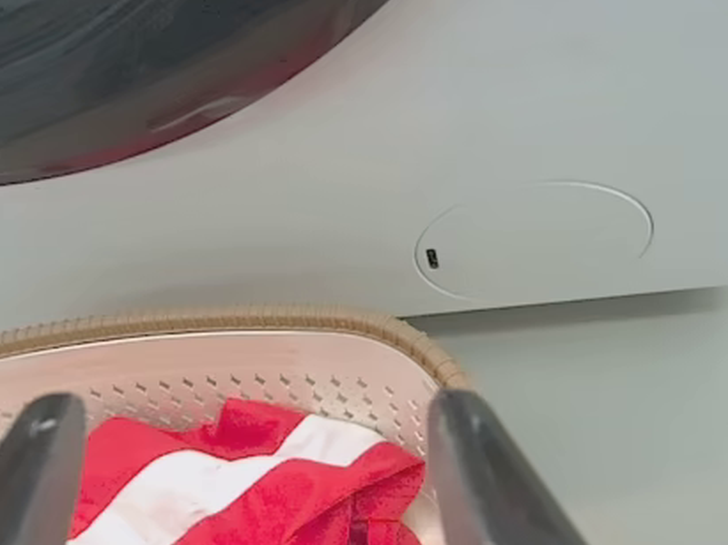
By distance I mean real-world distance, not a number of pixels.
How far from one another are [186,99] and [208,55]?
22mm

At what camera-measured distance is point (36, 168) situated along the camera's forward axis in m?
0.332

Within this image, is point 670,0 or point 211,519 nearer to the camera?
point 670,0

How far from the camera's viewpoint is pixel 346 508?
0.353 m

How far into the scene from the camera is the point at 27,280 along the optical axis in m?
0.437

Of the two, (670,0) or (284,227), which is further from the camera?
(284,227)

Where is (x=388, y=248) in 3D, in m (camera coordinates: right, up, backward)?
(0.011, 0.010, -0.410)

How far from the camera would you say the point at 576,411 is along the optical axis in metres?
0.443

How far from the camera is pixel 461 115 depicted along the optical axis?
0.341m

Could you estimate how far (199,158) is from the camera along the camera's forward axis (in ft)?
1.183

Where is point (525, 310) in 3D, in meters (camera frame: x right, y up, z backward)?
(0.086, -0.022, -0.481)

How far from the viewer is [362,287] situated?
434mm

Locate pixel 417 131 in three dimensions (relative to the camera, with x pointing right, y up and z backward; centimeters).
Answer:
(1.9, 5.3, -34.8)

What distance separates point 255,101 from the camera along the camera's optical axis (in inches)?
13.26

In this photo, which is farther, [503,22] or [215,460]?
[215,460]

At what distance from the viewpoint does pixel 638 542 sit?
15.69 inches

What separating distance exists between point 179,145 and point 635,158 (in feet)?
0.589

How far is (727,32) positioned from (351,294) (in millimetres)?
201

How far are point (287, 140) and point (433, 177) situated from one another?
0.203 ft

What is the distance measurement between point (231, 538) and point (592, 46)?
0.769 feet

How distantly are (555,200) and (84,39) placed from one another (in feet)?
0.657
